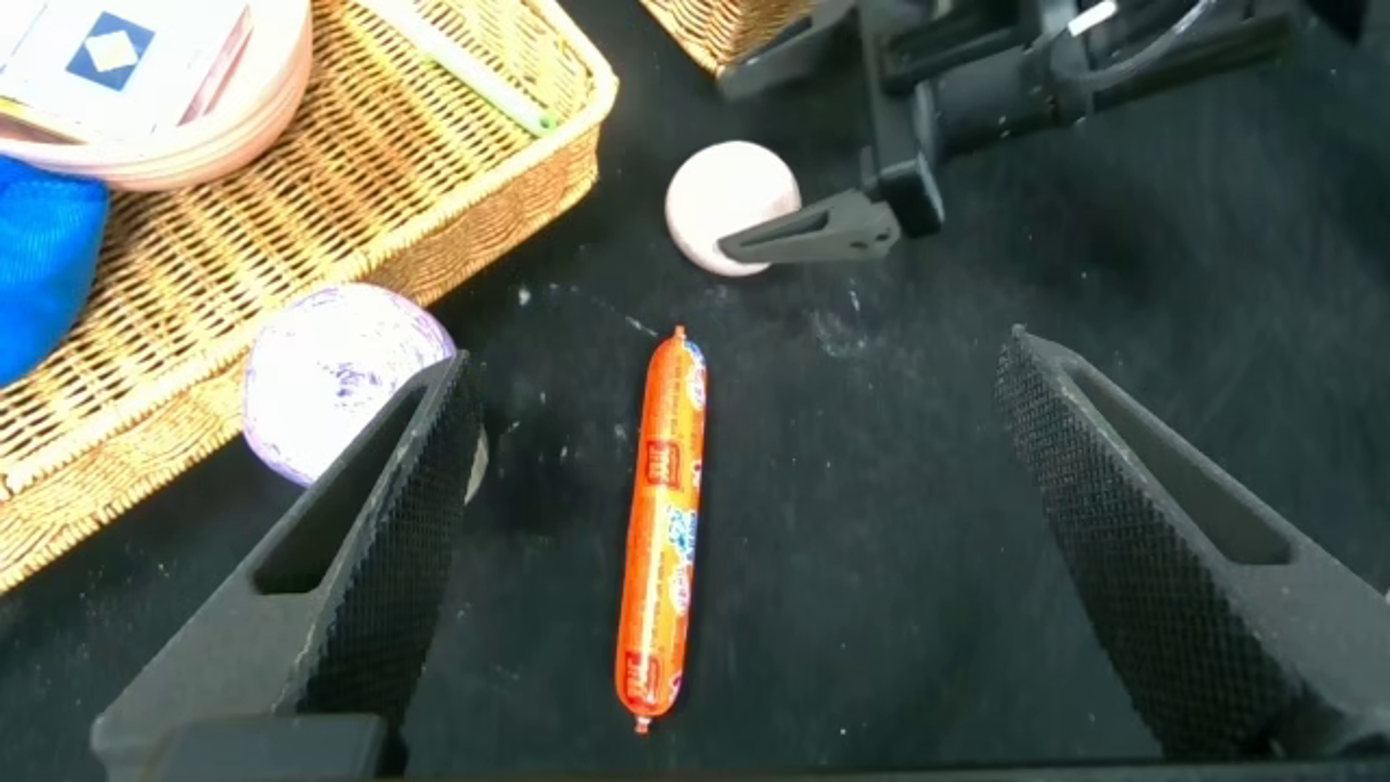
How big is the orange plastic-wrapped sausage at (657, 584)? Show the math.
Real span: about 17.7 cm
Endpoints: (643, 733), (683, 329)
Apparent span = sqrt((683 - 643)^2 + (733 - 329)^2) = 406 px
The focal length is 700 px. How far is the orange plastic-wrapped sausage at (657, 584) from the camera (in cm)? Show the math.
Distance = focal length * real span / apparent span = 700 * 17.7 / 406 = 30.5 cm
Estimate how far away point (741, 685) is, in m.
0.314
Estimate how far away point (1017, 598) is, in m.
0.356
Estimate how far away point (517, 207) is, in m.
0.319
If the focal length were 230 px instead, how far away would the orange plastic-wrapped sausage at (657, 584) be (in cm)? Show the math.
Distance = focal length * real span / apparent span = 230 * 17.7 / 406 = 10.0 cm
